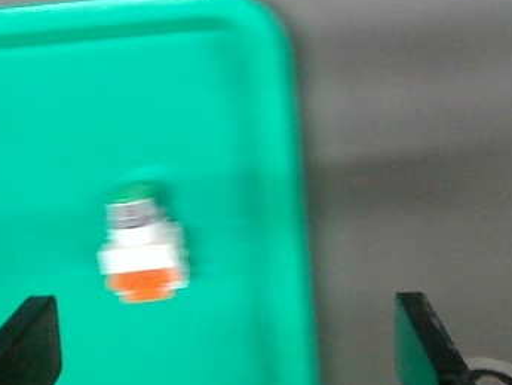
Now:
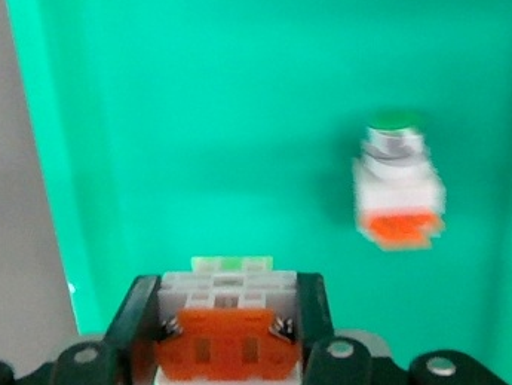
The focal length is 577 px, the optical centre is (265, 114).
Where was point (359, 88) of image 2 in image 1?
[108, 166]
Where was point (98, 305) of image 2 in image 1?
out of view
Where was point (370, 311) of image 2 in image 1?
[158, 364]
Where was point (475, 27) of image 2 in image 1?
[193, 110]
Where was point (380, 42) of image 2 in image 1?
[118, 126]
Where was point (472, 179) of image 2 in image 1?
[220, 238]
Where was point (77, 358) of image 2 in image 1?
on the gripper
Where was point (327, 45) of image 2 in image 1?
[74, 132]
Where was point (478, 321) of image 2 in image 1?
[256, 368]
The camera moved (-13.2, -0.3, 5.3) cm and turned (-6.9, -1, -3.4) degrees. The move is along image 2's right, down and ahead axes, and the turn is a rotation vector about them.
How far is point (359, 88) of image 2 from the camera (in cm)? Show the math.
Same point in image 1: (108, 166)
Lens distortion: small
Without the rotation = (108, 166) rotated by (6.9, 1, 3.4) degrees = (118, 87)
Parallax in x = 118 − 359 = -241 px
Pixels from centre = 118 − 265 = -147 px
Depth = (focal length × move right − pixels from centre × move ahead) / parallax = (577 × (-13.2) − (-147) × 5.3) / (-241) = (-7616.4 − (-779.1)) / (-241) = -6837.3 / (-241) = 28.4 cm
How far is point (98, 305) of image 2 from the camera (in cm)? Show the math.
Same point in image 1: out of view, so can't triangulate
Estimated depth ≈ 30.8 cm
